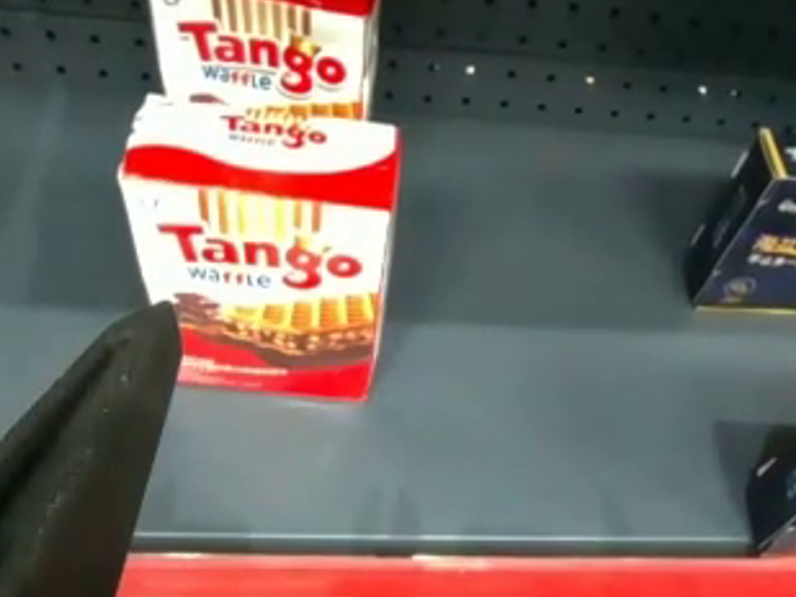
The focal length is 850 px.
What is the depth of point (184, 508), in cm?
38.9
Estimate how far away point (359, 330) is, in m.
0.382
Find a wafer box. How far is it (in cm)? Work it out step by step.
Location: (258, 196)
Endpoints: (133, 235), (386, 265)
Apparent size = √((386 − 133)² + (265 − 235)²) = 255 px
Real size ≈ 10.1 cm
Distance from the camera = focal length × real size / apparent size = 850 × 10.1 / 255 = 33.7 cm
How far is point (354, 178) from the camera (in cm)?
32.2
